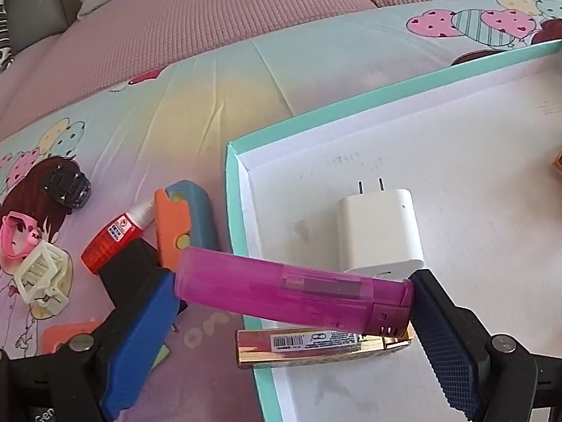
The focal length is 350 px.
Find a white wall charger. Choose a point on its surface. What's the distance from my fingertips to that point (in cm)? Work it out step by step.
Where the fingertips would meet: pixel (291, 274), depth ≈ 12.9 cm
White wall charger: pixel (377, 224), depth ≈ 16.7 cm
Forward = object depth - fingertip depth = 16.7 - 12.9 = 3.8 cm
Right of the fingertips ≈ 4.3 cm
Down from the fingertips ≈ -1.4 cm
Distance = sqrt(forward^2 + right^2 + down^2) = sqrt(3.8^2 + 4.3^2 + (-1.4)^2) = 5.9 cm
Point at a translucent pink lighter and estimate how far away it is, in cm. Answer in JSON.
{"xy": [268, 290], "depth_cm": 10.5}
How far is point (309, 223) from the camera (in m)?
0.208
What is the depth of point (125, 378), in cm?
6.7
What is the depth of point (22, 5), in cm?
74.8
